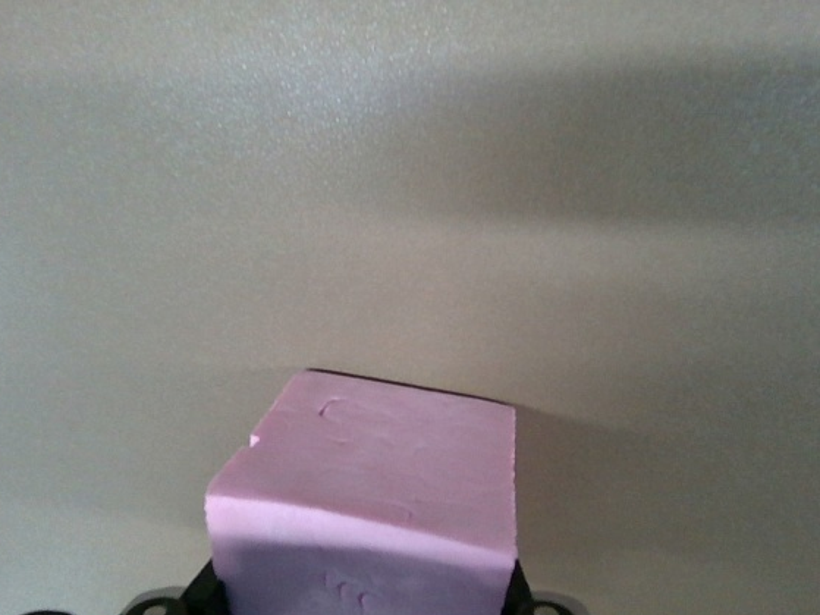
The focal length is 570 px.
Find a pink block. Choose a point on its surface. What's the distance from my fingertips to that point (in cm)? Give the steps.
Where the fingertips would meet: pixel (369, 573), depth ≈ 16.4 cm
Pink block: pixel (363, 514), depth ≈ 10.9 cm
Forward = object depth − fingertip depth = 10.9 − 16.4 = -5.5 cm
Right of the fingertips ≈ 0.2 cm
Down from the fingertips ≈ -3.2 cm
Distance = √(forward² + right² + down²) = √((-5.5)² + 0.2² + (-3.2)²) = 6.4 cm
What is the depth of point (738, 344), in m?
0.141
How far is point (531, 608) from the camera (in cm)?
11.6
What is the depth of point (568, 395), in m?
0.156
